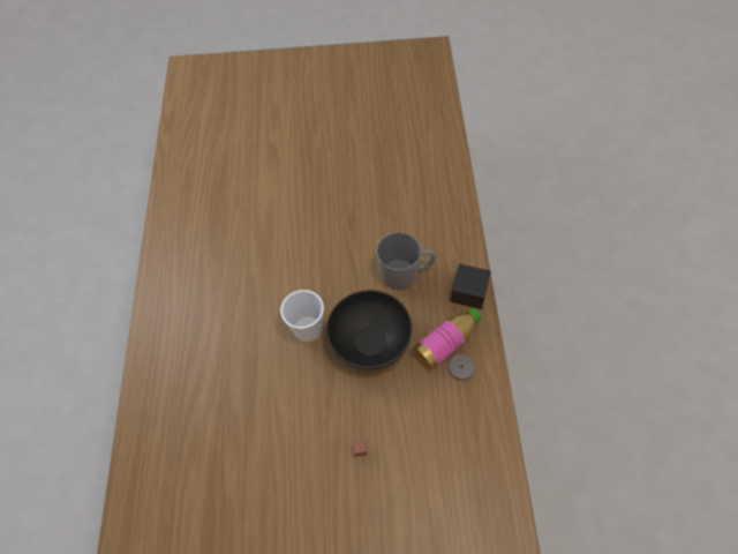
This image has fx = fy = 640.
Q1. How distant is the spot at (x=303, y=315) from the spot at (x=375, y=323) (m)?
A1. 0.14

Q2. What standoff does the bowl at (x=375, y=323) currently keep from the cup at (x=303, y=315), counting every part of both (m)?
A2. 0.01

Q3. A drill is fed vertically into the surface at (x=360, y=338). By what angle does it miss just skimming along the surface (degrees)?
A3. 88

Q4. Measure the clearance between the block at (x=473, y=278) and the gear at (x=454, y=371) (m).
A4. 0.11

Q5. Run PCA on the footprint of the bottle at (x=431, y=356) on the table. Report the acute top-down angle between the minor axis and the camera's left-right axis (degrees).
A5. 54

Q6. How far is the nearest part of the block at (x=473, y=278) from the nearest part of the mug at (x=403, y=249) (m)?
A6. 0.05

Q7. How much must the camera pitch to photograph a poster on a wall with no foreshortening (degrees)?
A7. 60

